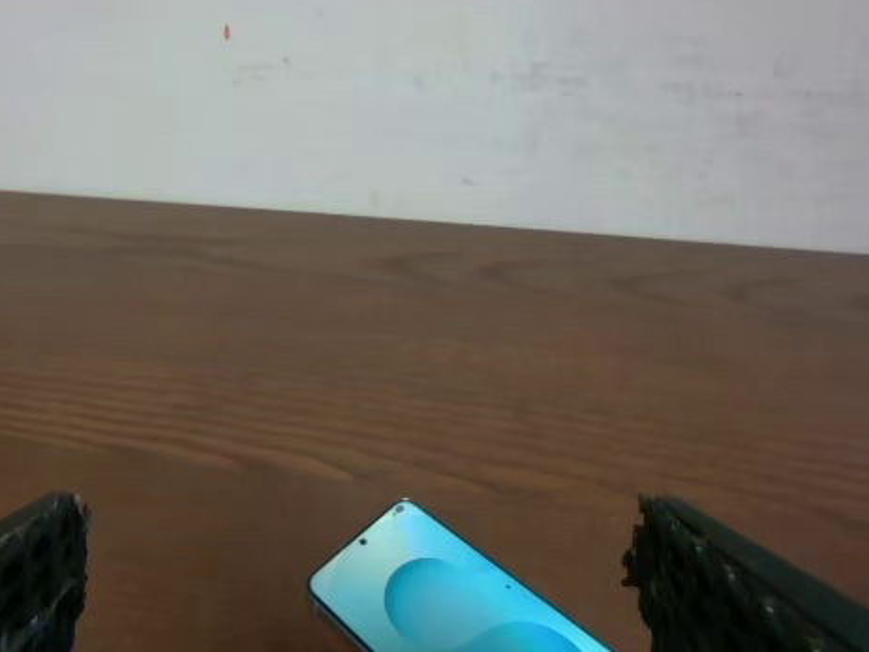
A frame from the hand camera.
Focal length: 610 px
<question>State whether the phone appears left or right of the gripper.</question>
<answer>Right</answer>
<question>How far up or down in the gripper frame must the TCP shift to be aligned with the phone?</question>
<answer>Down 14.6 centimeters</answer>
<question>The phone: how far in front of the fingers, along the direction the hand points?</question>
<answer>11.1 centimeters</answer>
